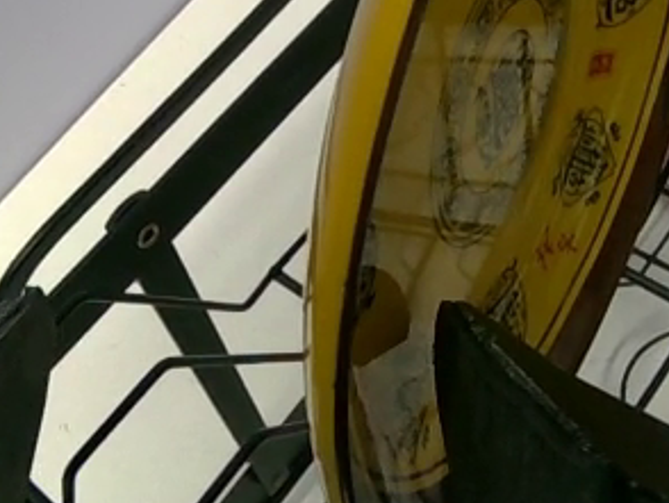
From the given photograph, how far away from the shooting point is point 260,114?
0.663ft

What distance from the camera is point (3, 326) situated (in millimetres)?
127

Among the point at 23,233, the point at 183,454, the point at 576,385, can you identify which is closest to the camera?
the point at 576,385

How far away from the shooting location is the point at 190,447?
41.1cm

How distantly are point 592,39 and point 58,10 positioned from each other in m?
0.361

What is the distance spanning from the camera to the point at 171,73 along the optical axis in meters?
0.526

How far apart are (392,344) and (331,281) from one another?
0.164 feet

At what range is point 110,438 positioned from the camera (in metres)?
0.417

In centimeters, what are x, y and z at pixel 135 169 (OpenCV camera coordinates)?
(-11.2, -4.6, 49.3)

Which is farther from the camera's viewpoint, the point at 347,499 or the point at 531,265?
the point at 531,265

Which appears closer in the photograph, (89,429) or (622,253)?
(622,253)

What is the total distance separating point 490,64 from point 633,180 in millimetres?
78

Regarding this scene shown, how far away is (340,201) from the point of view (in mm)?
94

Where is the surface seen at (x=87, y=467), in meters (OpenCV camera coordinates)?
(-0.115, 0.100, 0.411)

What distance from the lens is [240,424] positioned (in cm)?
28.9

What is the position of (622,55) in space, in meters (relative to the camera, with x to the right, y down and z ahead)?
(0.062, -0.043, 0.195)

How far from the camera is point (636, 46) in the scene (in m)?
0.196

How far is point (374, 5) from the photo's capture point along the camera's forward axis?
92 mm

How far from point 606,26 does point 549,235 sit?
4.6cm

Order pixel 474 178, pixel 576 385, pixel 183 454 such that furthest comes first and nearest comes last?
1. pixel 183 454
2. pixel 474 178
3. pixel 576 385

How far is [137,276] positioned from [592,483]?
0.132m

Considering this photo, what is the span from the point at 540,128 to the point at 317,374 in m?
0.093
